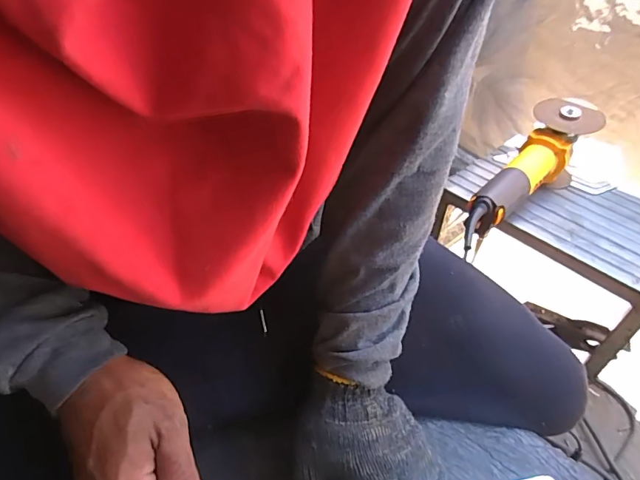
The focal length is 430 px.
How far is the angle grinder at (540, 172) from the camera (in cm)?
65.3
